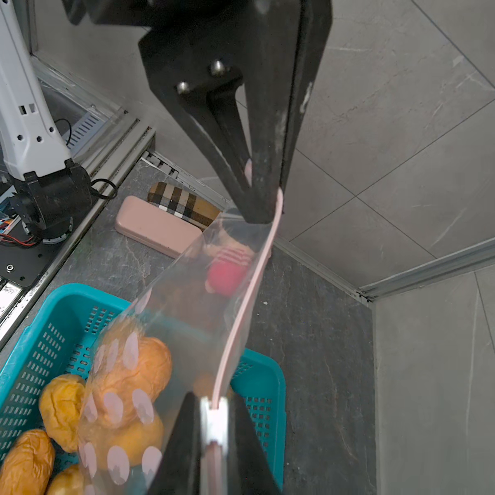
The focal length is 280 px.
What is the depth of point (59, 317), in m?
0.342
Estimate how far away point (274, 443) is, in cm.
37.2
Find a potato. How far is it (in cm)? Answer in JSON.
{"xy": [25, 473], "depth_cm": 28.8}
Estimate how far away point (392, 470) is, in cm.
55.6
